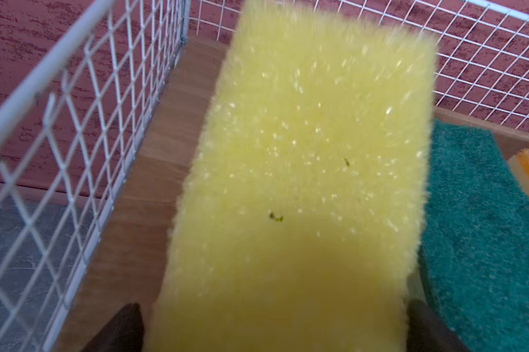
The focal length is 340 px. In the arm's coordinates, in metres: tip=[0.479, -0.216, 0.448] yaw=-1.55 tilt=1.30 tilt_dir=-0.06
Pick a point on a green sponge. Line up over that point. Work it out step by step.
Green sponge: at (488, 245)
Where the gripper would land: (269, 324)
Gap right in the picture ≈ 0.091 m
Gap up in the picture ≈ 0.033 m
Picture right, in the arm's axes = (cos(yaw), sin(yaw)) = (cos(-1.55), sin(-1.55)) = (0.021, -1.000)
Picture up, in the arm's axes = (-sin(yaw), cos(yaw)) = (1.000, 0.021)
Move = gap right × picture right + gap up × picture up = 0.091 × (0.021, -1.000) + 0.033 × (1.000, 0.021) = (0.035, -0.090) m
Target = tip + move = (0.479, -0.216) + (0.035, -0.090) = (0.514, -0.306) m
Distance to move = √(0.035² + (-0.090)²) = 0.097 m
Lined up to begin with (within 0.02 m)? 0.097 ≥ 0.02, so no
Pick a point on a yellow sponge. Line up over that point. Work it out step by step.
Yellow sponge: at (310, 151)
Where the gripper would land: (269, 324)
Gap right in the picture ≈ 0.003 m
Gap up in the picture ≈ 0.031 m
Picture right, in the arm's axes = (cos(yaw), sin(yaw)) = (cos(-1.55), sin(-1.55)) = (0.021, -1.000)
Picture up, in the arm's axes = (-sin(yaw), cos(yaw)) = (1.000, 0.021)
Move = gap right × picture right + gap up × picture up = 0.003 × (0.021, -1.000) + 0.031 × (1.000, 0.021) = (0.031, -0.002) m
Target = tip + move = (0.479, -0.216) + (0.031, -0.002) = (0.510, -0.218) m
Distance to move = √(0.031² + (-0.002)²) = 0.031 m
Lined up to begin with (within 0.02 m)? 0.031 ≥ 0.02, so no
